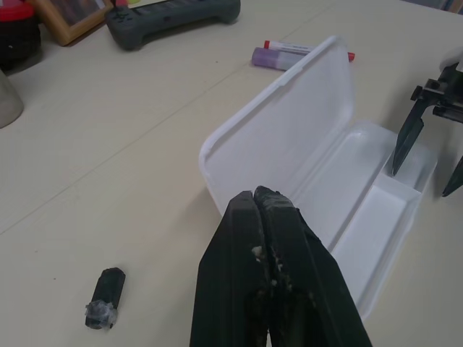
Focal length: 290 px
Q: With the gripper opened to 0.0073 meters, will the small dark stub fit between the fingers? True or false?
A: false
